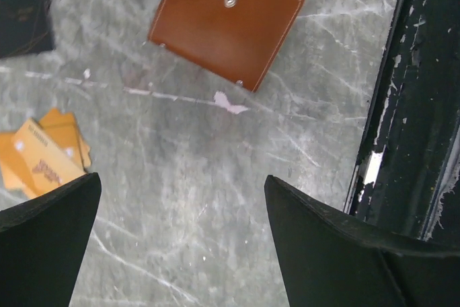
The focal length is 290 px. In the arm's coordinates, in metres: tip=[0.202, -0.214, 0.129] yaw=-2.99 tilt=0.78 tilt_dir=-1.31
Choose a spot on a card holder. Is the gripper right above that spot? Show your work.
Card holder: pixel (222, 23)
Where the gripper would land: (202, 150)
Gap right in the picture ≈ 0.017 m
Gap up in the picture ≈ 0.107 m
Picture right, in the arm's axes = (cos(yaw), sin(yaw)) = (cos(-2.99), sin(-2.99)) = (-0.989, -0.151)
Picture up, in the arm's axes = (-sin(yaw), cos(yaw)) = (0.151, -0.989)
Move = gap right × picture right + gap up × picture up = 0.017 × (-0.989, -0.151) + 0.107 × (0.151, -0.989) = (-0.001, -0.108) m
New position = tip + move = (0.202, -0.214) + (-0.001, -0.108) = (0.201, -0.322) m
Distance to move = √((-0.001)² + (-0.108)²) = 0.108 m
Lined up (within 0.02 m)? 0.108 ≥ 0.02, so no
